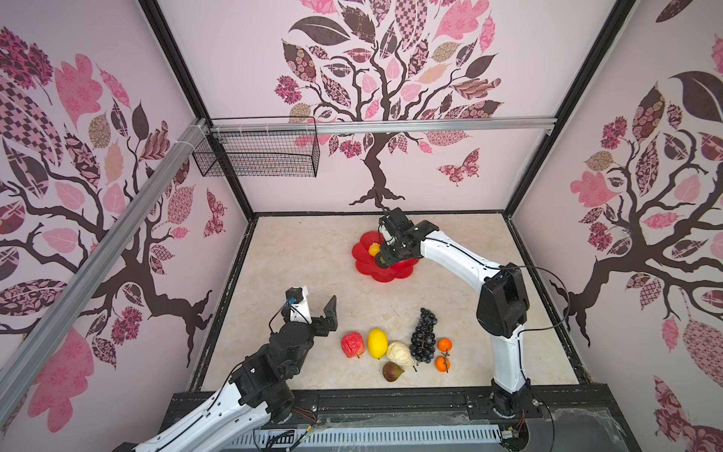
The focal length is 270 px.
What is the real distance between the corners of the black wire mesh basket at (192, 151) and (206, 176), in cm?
8.2
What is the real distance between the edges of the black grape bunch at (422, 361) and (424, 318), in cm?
12.6
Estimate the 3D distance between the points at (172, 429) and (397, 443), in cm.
51.5
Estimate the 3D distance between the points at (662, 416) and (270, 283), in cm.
115.3
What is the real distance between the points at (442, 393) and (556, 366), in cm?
37.1
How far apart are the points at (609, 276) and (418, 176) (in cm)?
71.0
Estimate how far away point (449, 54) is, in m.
0.800
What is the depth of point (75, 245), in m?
0.526
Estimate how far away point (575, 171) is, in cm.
86.2
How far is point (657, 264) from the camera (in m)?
0.643
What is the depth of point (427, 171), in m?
1.131
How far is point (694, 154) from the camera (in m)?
0.567
